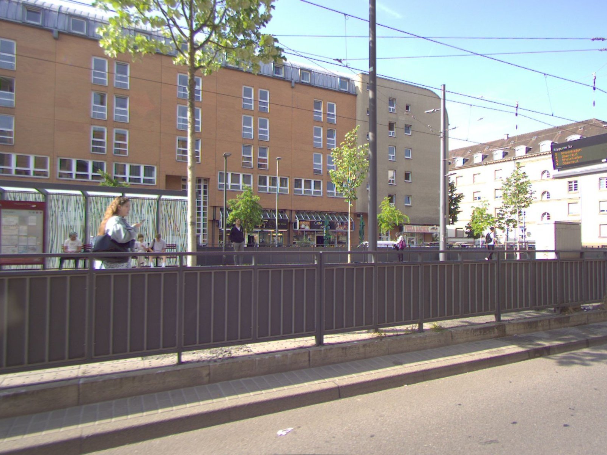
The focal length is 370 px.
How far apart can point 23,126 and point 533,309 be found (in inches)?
1390

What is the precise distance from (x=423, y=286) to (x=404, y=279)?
320 millimetres

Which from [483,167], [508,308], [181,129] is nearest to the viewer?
[181,129]

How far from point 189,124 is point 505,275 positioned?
4683 millimetres

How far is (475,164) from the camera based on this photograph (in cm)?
6715

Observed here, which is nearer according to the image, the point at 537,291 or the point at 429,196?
the point at 537,291

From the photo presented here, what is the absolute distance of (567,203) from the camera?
180 ft

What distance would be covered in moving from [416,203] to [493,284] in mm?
41381

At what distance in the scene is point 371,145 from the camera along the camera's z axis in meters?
4.47

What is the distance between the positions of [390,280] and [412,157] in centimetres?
4301

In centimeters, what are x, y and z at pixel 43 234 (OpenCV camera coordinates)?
(-891, 22, 1304)

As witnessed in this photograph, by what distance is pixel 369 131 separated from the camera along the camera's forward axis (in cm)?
447

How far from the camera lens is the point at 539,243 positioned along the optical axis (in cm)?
607

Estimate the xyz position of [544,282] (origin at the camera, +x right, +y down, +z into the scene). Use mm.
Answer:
(3780, 824, 5772)

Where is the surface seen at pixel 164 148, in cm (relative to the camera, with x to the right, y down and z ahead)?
(-1230, -668, 3336)

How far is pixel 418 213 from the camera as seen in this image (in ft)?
148

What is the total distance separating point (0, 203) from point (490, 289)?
1457 centimetres

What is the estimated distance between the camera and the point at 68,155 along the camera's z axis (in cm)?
3048

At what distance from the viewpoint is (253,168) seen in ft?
121

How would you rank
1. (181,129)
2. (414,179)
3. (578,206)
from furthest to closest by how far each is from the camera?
1. (578,206)
2. (414,179)
3. (181,129)

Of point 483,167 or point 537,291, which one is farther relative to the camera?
point 483,167

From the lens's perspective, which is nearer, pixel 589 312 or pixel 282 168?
pixel 589 312

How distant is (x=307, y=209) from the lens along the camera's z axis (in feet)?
142
